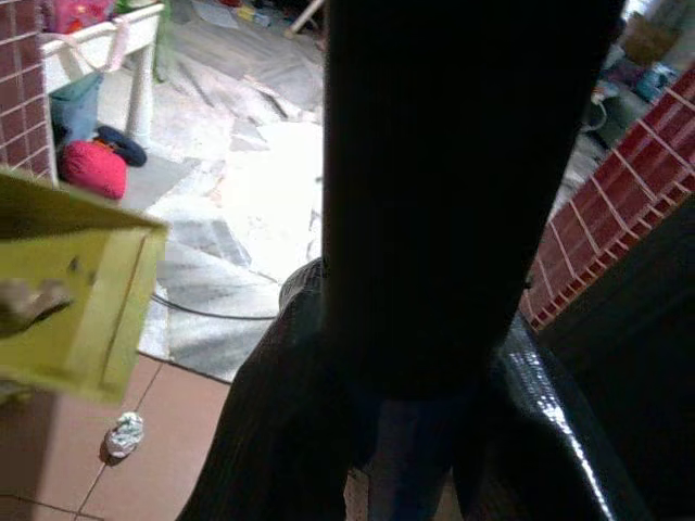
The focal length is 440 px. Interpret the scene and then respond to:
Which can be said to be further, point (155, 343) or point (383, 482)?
point (155, 343)

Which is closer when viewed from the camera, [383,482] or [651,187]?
[383,482]

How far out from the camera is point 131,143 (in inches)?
48.51

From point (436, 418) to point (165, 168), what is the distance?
4.509ft

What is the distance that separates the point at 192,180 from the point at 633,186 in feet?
3.625

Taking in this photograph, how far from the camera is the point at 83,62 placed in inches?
34.49

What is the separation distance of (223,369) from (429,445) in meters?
0.931

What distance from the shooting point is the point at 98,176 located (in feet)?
3.565

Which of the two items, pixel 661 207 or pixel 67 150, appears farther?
pixel 67 150

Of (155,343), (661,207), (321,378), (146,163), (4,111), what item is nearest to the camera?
(321,378)

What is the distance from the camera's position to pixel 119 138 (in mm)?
1214

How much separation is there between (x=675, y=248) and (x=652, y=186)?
8.7cm

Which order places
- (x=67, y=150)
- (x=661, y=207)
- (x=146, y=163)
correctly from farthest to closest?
(x=146, y=163) > (x=67, y=150) > (x=661, y=207)

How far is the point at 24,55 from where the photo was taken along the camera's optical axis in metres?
0.655

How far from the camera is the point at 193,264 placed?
1.082 meters

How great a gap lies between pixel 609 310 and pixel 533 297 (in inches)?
4.54

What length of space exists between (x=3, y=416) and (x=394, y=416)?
0.927 metres

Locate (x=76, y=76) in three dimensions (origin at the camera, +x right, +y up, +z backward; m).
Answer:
(-0.547, 0.359, -0.877)

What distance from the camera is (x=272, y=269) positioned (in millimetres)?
1168

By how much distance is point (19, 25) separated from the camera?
622mm

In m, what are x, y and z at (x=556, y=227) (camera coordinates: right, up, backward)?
(0.358, 0.049, -0.759)

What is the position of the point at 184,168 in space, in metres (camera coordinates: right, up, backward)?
(-0.496, 0.261, -1.317)

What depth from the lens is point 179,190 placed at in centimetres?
124.7
